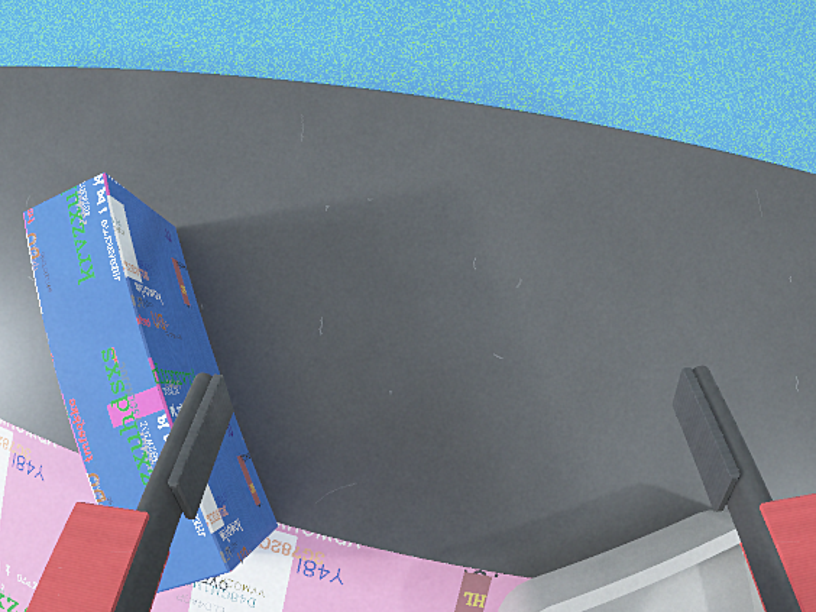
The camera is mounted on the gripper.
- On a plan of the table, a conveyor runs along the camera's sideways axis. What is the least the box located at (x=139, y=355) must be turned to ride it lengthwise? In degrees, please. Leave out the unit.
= 69
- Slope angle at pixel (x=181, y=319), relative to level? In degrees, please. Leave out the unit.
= 90
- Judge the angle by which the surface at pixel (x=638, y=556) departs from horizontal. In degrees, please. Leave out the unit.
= 90
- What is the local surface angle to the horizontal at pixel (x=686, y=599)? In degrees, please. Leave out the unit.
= 0
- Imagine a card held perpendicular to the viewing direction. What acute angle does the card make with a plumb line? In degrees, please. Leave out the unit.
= 82
